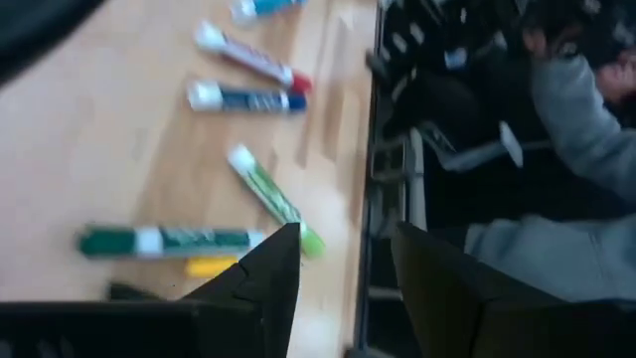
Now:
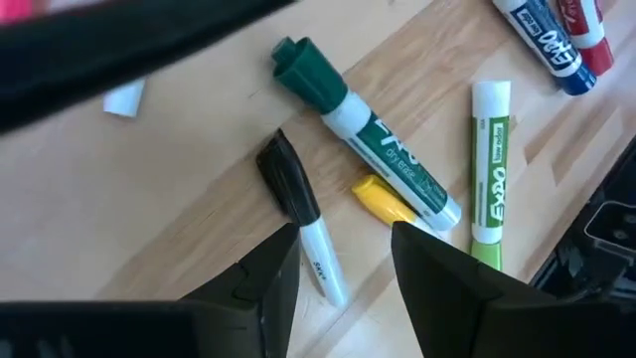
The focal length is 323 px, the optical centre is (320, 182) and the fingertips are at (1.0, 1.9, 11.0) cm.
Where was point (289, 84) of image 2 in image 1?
[95, 254]
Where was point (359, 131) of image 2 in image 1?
[163, 248]
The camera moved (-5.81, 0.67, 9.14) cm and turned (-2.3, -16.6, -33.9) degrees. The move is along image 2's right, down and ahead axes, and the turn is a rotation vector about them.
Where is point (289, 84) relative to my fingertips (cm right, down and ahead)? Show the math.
Same point in image 1: (95, 254)
Lens distortion: small
With the camera's turn undone = (95, 254) rotated by (2.3, 16.6, 33.9) degrees = (211, 139)
Parallax in x = 211 − 289 = -78 px
Pixels from centre = 211 − 320 = -109 px
Depth = (focal length × move right − pixels from centre × move ahead) ÷ parallax = (323 × (-5.81) − (-109) × 9.14) ÷ (-78) = (-1876.63 − (-996.26)) ÷ (-78) = -880.37 ÷ (-78) = 11.3 cm
Right of the camera = (x − centre x) × depth ÷ focal length = (289 − 320) × 11.3 ÷ 323 = -1.1 cm
Down from the camera = (y − centre y) × depth ÷ focal length = (84 − 182) × 11.3 ÷ 323 = -3.4 cm
From the fingertips = (right, down, depth) − fingertips = (-1.1, -3.4, 11.3) − (1.0, 1.9, 11.0) = (-2.1, -5.3, 0.3) cm
Is that point where the fingertips would close? no
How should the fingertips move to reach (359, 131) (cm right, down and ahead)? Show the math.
Same point in image 1: (163, 248)
Lens distortion: small
With the camera's turn undone = (163, 248) rotated by (2.3, 16.6, 33.9) degrees = (257, 166)
Parallax in x = 257 − 359 = -102 px
Pixels from centre = 257 − 320 = -63 px
Depth = (focal length × move right − pixels from centre × move ahead) ÷ parallax = (323 × (-5.81) − (-63) × 9.14) ÷ (-102) = (-1876.63 − (-575.82)) ÷ (-102) = -1300.81 ÷ (-102) = 12.8 cm
Right of the camera = (x − centre x) × depth ÷ focal length = (359 − 320) × 12.8 ÷ 323 = 1.5 cm
Down from the camera = (y − centre y) × depth ÷ focal length = (131 − 182) × 12.8 ÷ 323 = -2.0 cm
From the fingertips = (right, down, depth) − fingertips = (1.5, -2.0, 12.8) − (1.0, 1.9, 11.0) = (0.5, -3.9, 1.8) cm
Is that point where the fingertips would close? no
